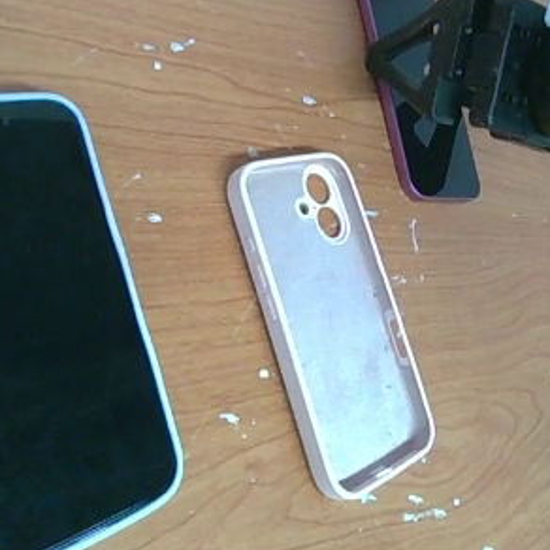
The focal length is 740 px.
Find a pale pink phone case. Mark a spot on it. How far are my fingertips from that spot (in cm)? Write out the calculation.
Where the fingertips would meet: at (290, 464), depth ~ 9.5 cm
Pale pink phone case: at (330, 309), depth ~ 34.3 cm
Forward = object depth - fingertip depth = 34.3 - 9.5 = 24.8 cm
Right of the fingertips ~ 2.2 cm
Down from the fingertips ~ 1.9 cm
Straight-line distance = sqrt(forward**2 + right**2 + down**2) = sqrt(24.8**2 + 2.2**2 + 1.9**2) = 25.0 cm
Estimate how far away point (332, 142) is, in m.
0.39
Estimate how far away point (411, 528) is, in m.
0.34
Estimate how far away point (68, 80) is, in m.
0.29
